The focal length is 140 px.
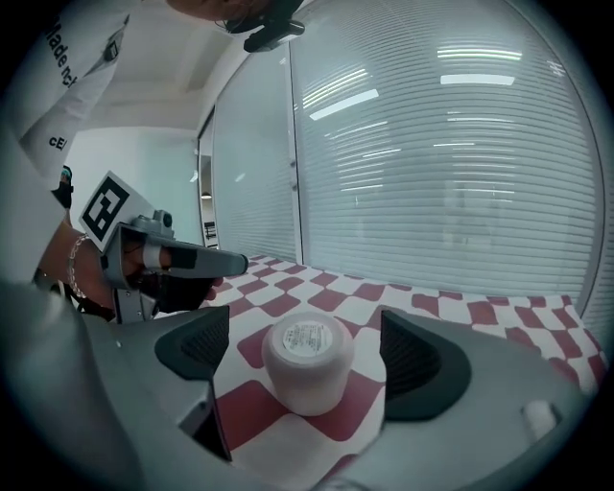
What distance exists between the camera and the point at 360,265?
463 millimetres

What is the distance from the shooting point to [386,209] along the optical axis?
0.385m

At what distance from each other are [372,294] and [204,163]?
2913mm

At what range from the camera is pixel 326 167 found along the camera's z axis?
1.566 ft

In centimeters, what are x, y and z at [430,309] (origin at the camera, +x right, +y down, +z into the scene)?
(28.1, 15.0, 25.3)

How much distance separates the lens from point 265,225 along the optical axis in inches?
29.61

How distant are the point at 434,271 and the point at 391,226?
0.577ft

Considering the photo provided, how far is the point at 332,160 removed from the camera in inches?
18.09

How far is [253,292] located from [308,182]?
430 mm

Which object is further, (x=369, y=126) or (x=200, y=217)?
(x=200, y=217)

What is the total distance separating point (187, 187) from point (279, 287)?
94.84 inches

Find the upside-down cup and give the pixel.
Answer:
(304,365)

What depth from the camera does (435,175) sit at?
0.922 feet

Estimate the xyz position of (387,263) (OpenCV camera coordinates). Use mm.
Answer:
(247, 62, 407)

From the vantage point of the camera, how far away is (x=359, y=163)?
0.405 metres

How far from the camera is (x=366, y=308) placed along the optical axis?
298mm

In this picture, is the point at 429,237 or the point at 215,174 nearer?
the point at 429,237

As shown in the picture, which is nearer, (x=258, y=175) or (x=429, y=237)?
(x=429, y=237)
